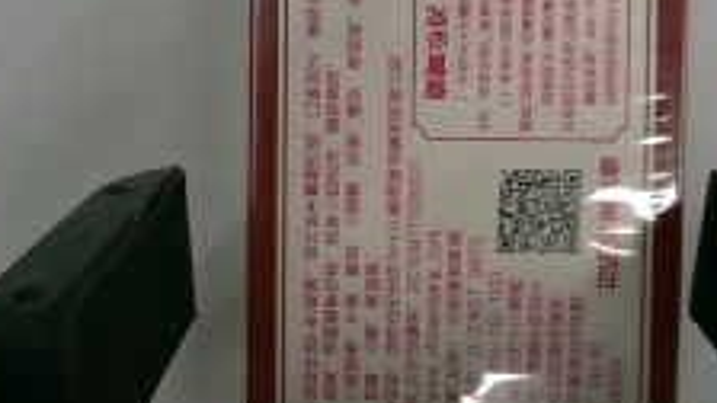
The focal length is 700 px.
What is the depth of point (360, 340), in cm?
11.0
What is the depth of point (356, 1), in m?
0.112
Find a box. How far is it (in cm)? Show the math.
Position in the image: (468, 171)
Opposite edges: (254, 166), (680, 172)
Size in the image = sqrt((680 - 254)^2 + (172 - 166)^2) = 426 px
Physical size ≈ 6.4 cm
Distance = focal length * physical size / size in the image = 700 * 6.4 / 426 = 10.5 cm
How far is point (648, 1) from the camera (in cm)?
11.3
